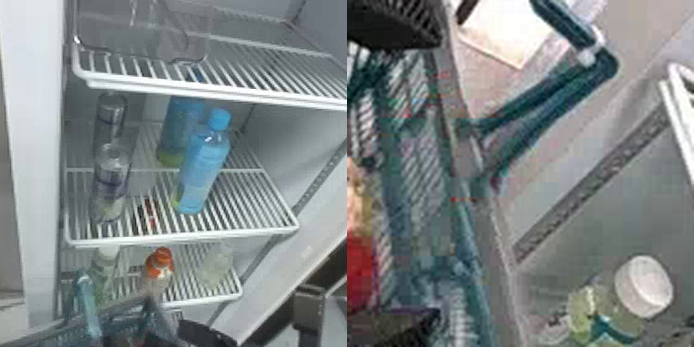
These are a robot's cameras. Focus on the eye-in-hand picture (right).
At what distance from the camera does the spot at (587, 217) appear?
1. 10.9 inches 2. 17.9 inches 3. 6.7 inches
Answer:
2
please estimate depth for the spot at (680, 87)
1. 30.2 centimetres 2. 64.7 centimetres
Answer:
1
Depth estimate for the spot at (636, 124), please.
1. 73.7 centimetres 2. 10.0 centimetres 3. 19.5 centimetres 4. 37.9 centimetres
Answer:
4
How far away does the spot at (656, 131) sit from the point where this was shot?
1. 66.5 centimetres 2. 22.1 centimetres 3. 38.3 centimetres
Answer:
3
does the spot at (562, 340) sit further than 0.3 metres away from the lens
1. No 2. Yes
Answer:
2
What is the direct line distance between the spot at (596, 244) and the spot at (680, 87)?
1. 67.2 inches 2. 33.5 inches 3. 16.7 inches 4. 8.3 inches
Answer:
4
